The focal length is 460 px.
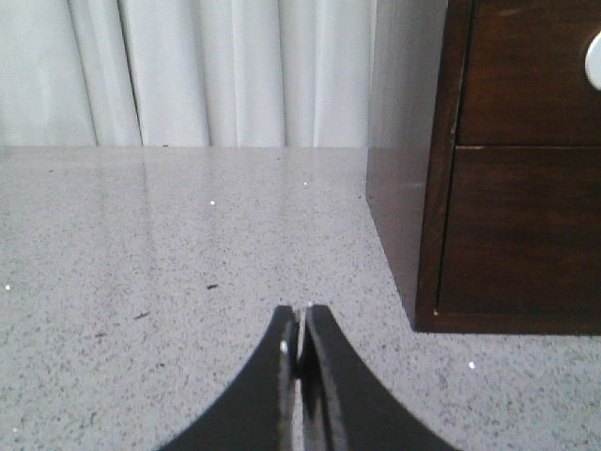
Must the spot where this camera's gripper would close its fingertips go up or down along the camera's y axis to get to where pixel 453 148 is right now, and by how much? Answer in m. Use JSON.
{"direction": "up", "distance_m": 0.063}

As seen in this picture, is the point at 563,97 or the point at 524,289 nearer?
the point at 563,97

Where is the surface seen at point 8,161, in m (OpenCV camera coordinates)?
(-0.405, -0.063, 0.649)

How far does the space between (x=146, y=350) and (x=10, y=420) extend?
0.070 metres

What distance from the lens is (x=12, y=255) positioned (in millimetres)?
384

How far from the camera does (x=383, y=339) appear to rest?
0.278m

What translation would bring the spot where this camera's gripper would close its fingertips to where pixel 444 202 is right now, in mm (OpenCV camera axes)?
(79, -35, 137)

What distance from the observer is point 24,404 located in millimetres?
230

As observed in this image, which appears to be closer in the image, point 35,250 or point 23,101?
point 35,250

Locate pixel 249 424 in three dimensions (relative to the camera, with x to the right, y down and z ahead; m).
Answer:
(-0.007, 0.031, 0.066)

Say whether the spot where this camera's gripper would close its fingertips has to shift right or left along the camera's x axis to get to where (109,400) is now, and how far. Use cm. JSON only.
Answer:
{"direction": "left", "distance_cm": 9.5}

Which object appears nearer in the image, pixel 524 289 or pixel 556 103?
pixel 556 103

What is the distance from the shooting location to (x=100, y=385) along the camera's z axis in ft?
0.794

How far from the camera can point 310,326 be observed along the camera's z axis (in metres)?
0.099

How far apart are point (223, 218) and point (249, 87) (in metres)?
0.306

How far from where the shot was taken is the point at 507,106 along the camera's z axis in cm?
23.7

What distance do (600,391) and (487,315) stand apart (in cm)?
6.5

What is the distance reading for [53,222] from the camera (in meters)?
0.449

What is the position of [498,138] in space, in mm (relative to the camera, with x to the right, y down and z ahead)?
(103, -35, 243)

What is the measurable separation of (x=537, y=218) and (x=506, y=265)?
0.031 m

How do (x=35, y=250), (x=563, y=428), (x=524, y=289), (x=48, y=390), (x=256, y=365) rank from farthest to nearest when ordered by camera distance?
(x=35, y=250) > (x=524, y=289) > (x=48, y=390) > (x=563, y=428) > (x=256, y=365)

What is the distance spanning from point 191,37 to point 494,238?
0.554m

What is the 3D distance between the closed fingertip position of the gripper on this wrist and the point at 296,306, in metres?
0.197

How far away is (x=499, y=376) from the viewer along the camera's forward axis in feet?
0.819

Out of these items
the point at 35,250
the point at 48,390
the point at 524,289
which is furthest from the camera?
the point at 35,250

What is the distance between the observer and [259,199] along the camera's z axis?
0.509m

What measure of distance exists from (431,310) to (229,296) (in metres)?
0.135
